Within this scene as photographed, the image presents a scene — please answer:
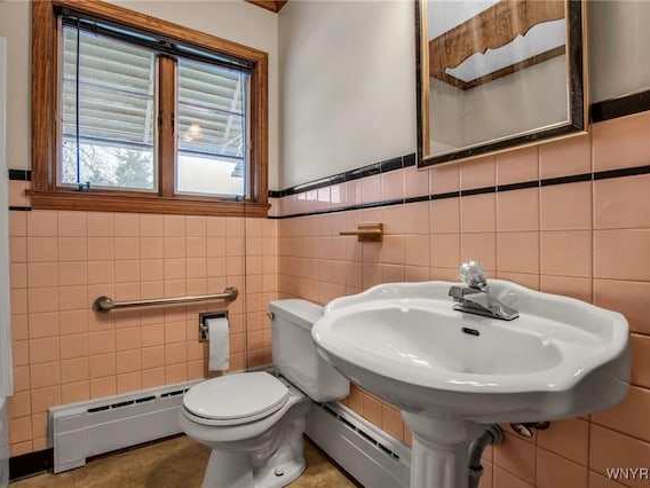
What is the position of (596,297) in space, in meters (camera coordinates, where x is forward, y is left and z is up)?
(0.77, -0.61, -0.12)

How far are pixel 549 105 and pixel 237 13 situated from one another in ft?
5.81

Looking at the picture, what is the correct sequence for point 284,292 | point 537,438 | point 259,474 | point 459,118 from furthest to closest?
point 284,292 → point 259,474 → point 459,118 → point 537,438

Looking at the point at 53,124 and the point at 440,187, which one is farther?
the point at 53,124

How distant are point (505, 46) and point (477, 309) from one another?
0.73 meters

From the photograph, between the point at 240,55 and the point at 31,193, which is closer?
the point at 31,193

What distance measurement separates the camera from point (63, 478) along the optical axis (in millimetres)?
1325

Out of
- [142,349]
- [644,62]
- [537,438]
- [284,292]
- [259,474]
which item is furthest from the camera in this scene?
[284,292]

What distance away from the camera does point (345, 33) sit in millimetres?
1482

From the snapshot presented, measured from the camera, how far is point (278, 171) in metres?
2.03

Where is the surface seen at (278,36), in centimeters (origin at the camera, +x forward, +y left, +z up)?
(201, 29, 128)

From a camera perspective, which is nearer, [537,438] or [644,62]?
[644,62]

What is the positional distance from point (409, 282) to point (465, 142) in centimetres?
48

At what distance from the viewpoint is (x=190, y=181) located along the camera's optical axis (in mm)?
1817

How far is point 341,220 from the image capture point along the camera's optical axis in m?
1.49

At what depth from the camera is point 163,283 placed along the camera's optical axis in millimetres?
1646

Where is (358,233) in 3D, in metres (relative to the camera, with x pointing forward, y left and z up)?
(1.30, -0.13, 0.04)

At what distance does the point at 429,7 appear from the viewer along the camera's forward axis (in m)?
1.10

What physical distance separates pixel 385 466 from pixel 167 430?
1.08 metres

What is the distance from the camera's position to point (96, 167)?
1571 millimetres

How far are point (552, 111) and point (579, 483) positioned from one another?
88 cm

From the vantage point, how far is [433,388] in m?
0.49

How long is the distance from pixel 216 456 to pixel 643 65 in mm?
1655
